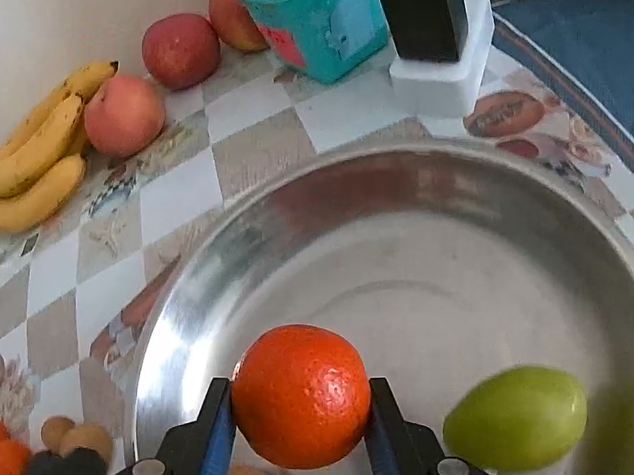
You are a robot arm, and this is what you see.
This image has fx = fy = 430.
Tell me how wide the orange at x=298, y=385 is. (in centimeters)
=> My estimate is 3.6 centimeters.
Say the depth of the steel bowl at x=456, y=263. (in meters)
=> It's 0.190 meters away.
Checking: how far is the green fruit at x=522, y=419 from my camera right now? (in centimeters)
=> Estimated at 12.2 centimeters.
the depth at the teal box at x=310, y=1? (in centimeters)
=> I'd say 22.5 centimeters.
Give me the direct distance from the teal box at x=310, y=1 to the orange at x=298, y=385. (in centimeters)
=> roughly 23.7 centimeters
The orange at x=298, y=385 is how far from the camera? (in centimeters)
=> It's 9.9 centimeters away.
